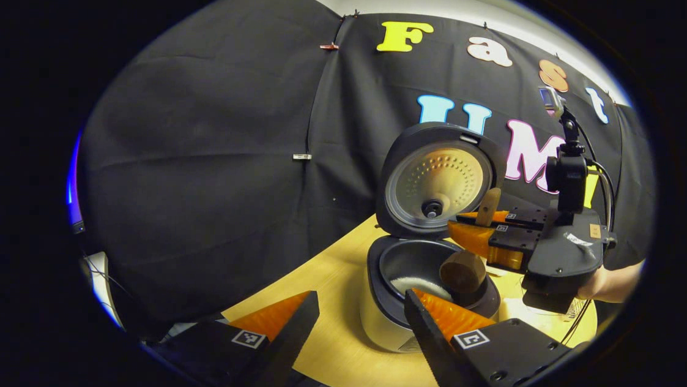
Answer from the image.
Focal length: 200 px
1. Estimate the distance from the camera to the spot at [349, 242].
24.0 inches
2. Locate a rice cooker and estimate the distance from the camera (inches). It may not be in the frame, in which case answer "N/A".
[393, 322], 7.0 inches
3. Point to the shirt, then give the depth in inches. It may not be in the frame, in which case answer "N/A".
N/A
